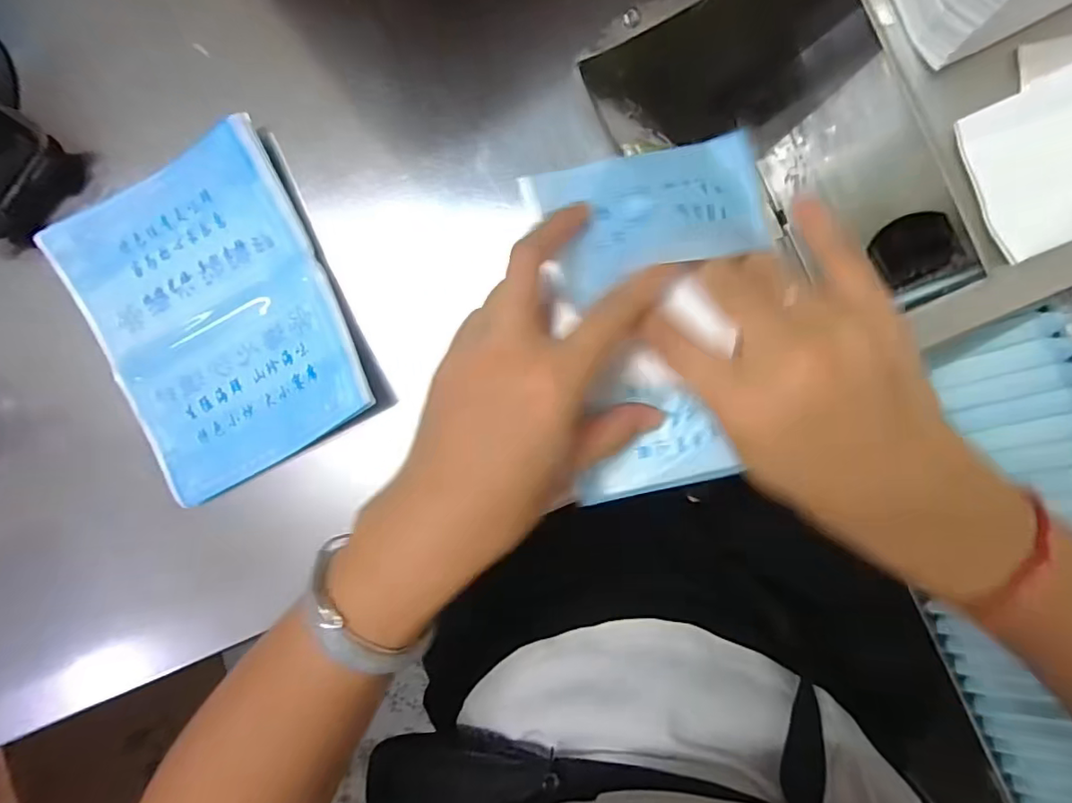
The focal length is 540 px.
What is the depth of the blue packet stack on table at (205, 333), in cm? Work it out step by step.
Edges: (143, 179), (292, 457)
Real span ≈ 16.1 cm
Apparent span = √((292 - 143)² + (457 - 179)²) = 315 px
Distance = focal length × real span / apparent span = 540 × 16.1 / 315 = 27.6 cm
